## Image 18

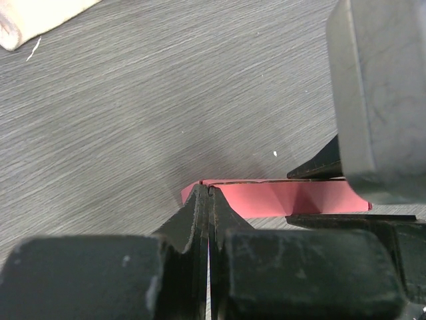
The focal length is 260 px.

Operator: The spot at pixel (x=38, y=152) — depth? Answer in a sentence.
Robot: I'd estimate 21.4cm.
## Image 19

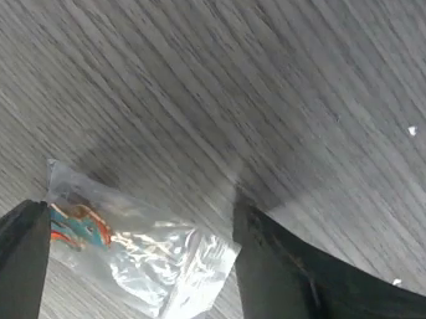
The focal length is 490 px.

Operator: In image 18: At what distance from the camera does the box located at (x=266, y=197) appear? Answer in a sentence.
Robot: The box located at (x=266, y=197) sits about 16.7cm away.
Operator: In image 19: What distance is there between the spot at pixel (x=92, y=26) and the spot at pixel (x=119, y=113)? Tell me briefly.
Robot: About 2.6cm, straight-line.
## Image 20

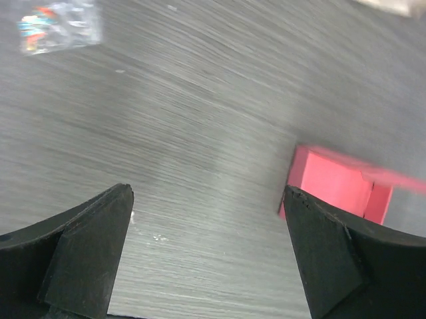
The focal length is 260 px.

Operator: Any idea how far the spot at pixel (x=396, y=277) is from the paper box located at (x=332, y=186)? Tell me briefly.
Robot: ~26.1cm
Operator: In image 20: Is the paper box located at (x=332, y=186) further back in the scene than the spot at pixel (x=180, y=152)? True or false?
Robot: True.
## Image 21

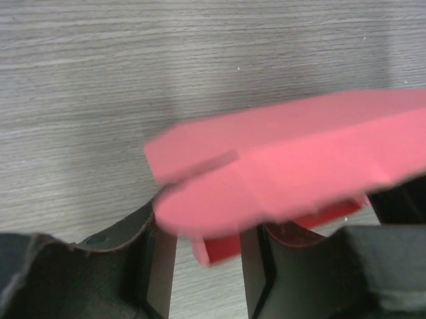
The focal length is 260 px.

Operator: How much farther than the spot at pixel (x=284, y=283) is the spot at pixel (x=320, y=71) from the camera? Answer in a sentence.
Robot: Depth difference is 13.1cm.
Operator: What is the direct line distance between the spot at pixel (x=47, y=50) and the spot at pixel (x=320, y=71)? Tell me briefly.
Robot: Looks like 18.0cm.
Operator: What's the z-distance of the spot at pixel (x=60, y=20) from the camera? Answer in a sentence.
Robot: It's roughly 14.8cm from the lens.
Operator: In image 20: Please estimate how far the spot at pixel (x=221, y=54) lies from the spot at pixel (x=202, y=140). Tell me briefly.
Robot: Close to 8.3cm.
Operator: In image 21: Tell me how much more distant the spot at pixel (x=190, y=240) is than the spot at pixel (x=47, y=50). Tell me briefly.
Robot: About 3.1cm further away.
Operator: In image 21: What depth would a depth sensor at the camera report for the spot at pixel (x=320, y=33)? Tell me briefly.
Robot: 18.9cm or so.
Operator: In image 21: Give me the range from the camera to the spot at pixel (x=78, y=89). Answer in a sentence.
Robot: The depth is 15.4cm.
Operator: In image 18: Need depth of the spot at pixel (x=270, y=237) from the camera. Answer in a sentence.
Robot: It's 3.4cm away.
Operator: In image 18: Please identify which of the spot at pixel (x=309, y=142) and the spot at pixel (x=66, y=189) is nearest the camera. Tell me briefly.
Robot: Should be the spot at pixel (x=66, y=189).
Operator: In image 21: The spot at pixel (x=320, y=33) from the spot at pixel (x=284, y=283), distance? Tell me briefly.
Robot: roughly 18.7cm
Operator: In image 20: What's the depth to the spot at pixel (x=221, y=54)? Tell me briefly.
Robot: Estimated at 24.6cm.
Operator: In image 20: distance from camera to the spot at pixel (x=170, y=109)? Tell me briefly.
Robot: About 23.8cm from the camera.
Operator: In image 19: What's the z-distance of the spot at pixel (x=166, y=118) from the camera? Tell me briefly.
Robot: Roughly 13.8cm from the viewpoint.
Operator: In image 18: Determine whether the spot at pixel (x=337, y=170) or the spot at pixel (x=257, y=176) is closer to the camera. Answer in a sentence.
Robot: It's the spot at pixel (x=337, y=170).
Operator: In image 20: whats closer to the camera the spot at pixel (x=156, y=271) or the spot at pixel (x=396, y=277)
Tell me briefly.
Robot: The spot at pixel (x=396, y=277), I think.
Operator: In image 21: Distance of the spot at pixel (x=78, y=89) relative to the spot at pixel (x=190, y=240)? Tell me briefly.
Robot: ~11.9cm
